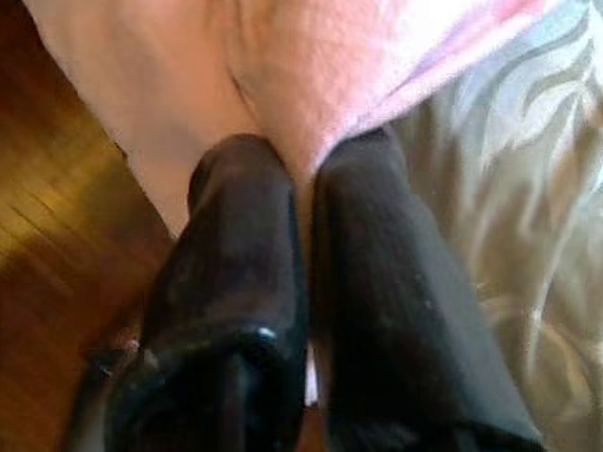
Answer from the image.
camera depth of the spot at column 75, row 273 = 650 mm.
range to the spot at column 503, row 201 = 252 mm.
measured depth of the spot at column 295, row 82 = 76 mm.
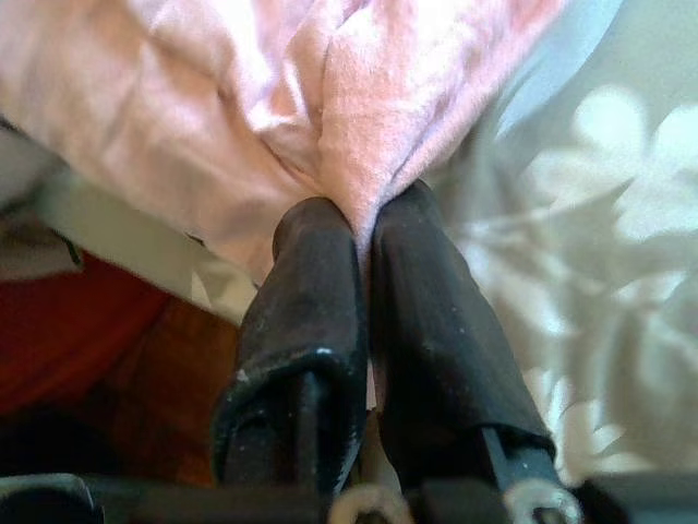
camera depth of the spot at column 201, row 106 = 113 mm.
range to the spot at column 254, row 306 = 69 mm.
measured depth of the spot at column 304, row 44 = 91 mm.
